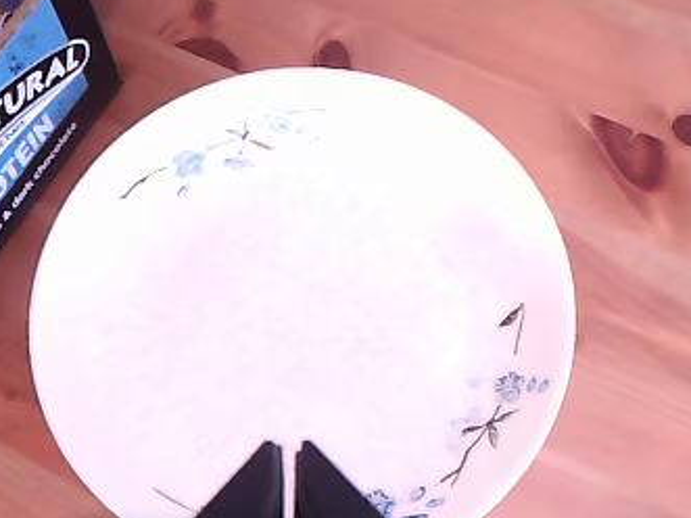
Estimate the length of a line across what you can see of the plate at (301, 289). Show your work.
Actual size ≈ 19.4 cm
Edges: (30, 302), (577, 315)
Size in the image = sqrt((577 - 30)^2 + (315 - 302)^2) = 547 px
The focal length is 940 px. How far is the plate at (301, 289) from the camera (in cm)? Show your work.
Depth = focal length * actual size / size in the image = 940 * 19.4 / 547 = 33.3 cm
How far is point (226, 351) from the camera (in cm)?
36.0
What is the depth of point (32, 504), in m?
0.351
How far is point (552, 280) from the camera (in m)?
0.335
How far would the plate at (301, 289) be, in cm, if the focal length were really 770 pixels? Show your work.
Depth = focal length * actual size / size in the image = 770 * 19.4 / 547 = 27.3 cm
